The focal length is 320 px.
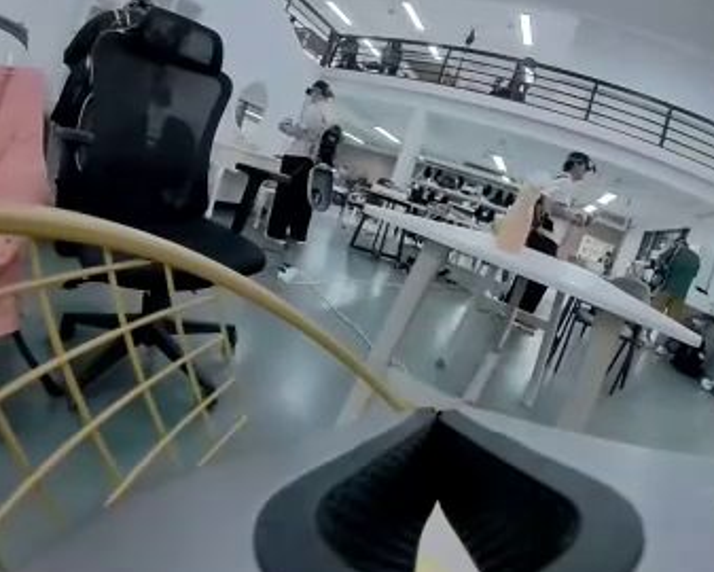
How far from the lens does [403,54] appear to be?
5.17m

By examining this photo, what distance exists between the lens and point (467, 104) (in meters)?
4.58

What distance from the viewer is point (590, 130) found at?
141.87 inches

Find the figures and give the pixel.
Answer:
(570, 179)

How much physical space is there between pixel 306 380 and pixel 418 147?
16.197ft

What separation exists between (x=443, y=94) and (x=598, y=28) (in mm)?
3143

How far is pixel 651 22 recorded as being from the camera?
2.71 meters

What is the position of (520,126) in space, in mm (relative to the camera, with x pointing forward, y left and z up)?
(4228, -2534, 2581)

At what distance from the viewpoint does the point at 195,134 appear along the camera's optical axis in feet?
3.57

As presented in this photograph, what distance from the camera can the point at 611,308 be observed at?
0.34 metres

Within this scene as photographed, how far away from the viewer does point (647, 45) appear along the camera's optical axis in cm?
302.0

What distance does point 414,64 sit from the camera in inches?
201.00

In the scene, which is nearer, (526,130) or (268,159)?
(268,159)

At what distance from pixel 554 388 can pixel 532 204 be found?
1.76m

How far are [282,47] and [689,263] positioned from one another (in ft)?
18.46

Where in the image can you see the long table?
(556,274)

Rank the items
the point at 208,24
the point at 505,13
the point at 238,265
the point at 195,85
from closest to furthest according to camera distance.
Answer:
1. the point at 238,265
2. the point at 195,85
3. the point at 208,24
4. the point at 505,13

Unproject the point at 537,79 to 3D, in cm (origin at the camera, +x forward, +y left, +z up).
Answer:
(405.5, -287.3, 347.7)

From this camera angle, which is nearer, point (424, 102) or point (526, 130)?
point (526, 130)
